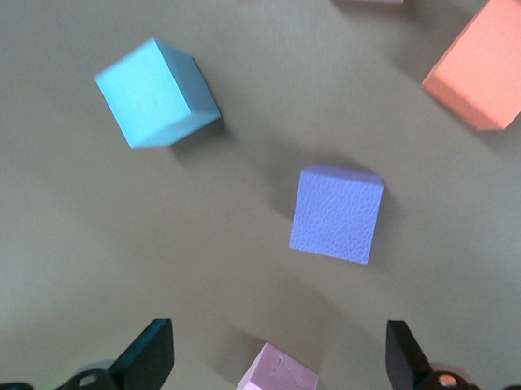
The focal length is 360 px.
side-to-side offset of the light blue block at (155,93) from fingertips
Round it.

10 centimeters to the left, roughly.

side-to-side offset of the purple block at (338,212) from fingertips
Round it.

4 centimeters to the right, roughly.

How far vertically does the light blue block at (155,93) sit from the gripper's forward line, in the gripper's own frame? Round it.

Looks like 14 centimeters up.

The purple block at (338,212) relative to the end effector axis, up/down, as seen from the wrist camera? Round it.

Move 5 centimeters up.

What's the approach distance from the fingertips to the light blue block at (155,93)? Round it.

12 centimeters in the pointing direction.

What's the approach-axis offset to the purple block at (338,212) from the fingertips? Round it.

11 centimeters more.

